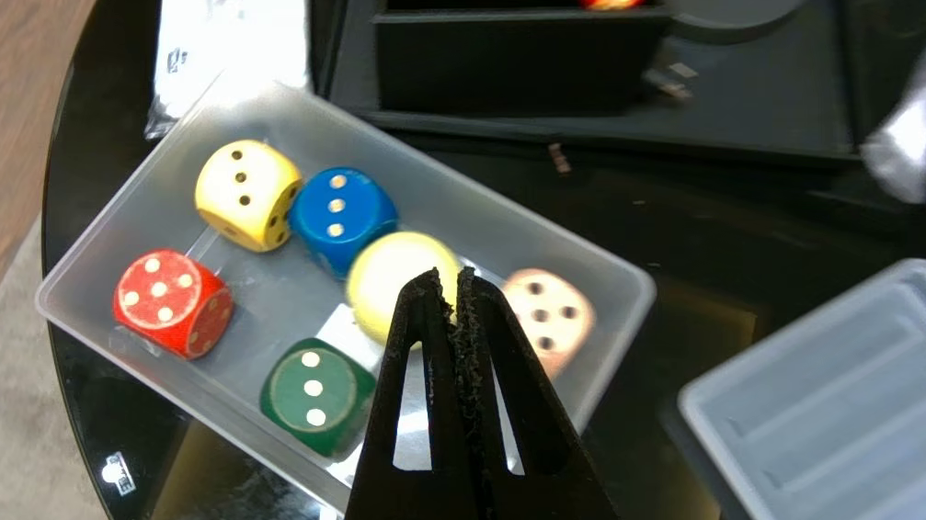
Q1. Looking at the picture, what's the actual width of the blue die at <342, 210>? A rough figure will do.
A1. 5 cm

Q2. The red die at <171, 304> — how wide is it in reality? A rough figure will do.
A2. 6 cm

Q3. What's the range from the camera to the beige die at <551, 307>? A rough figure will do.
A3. 31 cm

